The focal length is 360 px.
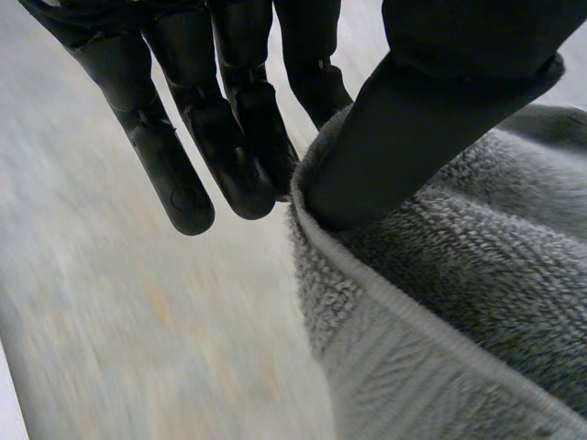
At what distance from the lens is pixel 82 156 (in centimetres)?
66.2

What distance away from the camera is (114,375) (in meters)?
0.527

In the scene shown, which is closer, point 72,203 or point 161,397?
point 161,397

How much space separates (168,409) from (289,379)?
0.179 m

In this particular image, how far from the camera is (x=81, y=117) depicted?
2.278ft

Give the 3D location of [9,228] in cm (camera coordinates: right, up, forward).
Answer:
(-48.4, -1.0, 60.6)

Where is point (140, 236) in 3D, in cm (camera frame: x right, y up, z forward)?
(-26.0, -2.2, 60.7)

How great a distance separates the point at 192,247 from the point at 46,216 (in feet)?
0.859

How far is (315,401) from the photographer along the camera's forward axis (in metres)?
0.526

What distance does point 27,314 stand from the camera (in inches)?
21.84

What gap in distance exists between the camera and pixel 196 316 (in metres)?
0.562

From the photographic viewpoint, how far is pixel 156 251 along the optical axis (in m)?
0.597

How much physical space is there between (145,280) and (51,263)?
160 mm

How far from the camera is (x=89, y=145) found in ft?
2.203

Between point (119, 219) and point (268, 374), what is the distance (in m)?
0.359

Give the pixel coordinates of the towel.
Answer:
(459, 303)

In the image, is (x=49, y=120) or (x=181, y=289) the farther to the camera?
(x=49, y=120)

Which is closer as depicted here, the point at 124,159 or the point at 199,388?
the point at 199,388
